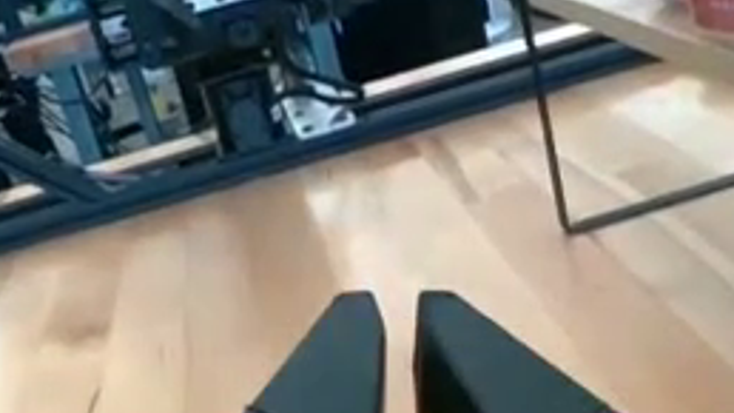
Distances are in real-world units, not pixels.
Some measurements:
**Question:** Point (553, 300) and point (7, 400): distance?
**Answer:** They're about 12.0in apart.

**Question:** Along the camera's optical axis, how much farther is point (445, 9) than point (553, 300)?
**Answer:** 84.4in.

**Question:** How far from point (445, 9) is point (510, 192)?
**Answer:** Roughly 82.1in in a straight line.

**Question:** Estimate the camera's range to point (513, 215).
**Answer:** Somewhere near 22.8in.

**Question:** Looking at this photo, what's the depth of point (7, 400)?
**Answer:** About 20.2in.

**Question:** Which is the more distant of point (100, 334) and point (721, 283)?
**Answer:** point (100, 334)

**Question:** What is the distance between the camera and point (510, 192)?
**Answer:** Close to 23.9in.

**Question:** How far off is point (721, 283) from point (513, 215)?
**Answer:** Best guess: 6.0in.

